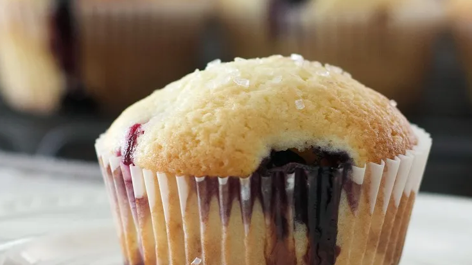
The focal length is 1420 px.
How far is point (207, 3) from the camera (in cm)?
53.4
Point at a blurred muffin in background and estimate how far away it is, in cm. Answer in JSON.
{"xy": [333, 14], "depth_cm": 49.5}
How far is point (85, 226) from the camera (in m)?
0.316
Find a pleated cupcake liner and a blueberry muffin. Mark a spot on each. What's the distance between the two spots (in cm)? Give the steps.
Pleated cupcake liner: at (264, 230), depth ~ 27.3 cm
Blueberry muffin: at (263, 184), depth ~ 26.9 cm
Difference across the image ~ 0.9 cm
Depth difference = 27.3 - 26.9 = 0.4 cm
Total distance = sqrt(difference across the image**2 + depth difference**2) = sqrt(0.9**2 + 0.4**2) = 1.0 cm
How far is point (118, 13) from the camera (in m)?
0.507
